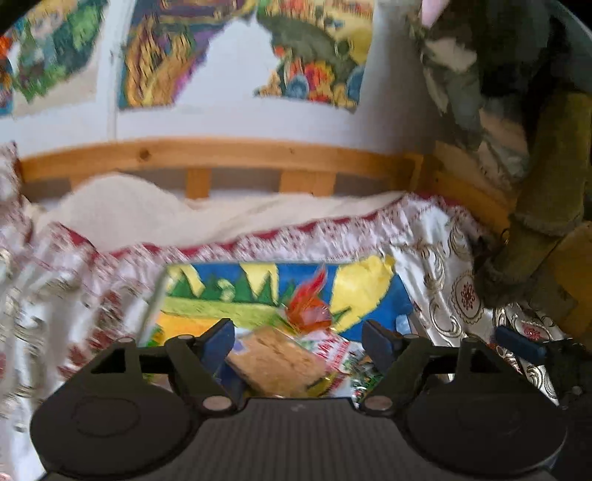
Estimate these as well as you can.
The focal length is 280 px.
[request] Quick one: depth of the surface at x=148, y=222?
[reply] Estimated at 42.9 centimeters.
[request] Quick one: depth of the surface at x=497, y=220?
[reply] Estimated at 42.4 centimeters.
[request] Quick one: depth of the surface at x=328, y=241?
[reply] Estimated at 46.8 centimeters.
[request] Quick one: depth of the surface at x=289, y=36?
[reply] Estimated at 43.1 centimeters.
[request] Quick one: depth of the bed at x=437, y=237?
[reply] Estimated at 43.5 centimeters.
[request] Quick one: depth of the surface at x=217, y=131?
[reply] Estimated at 51.0 centimeters.
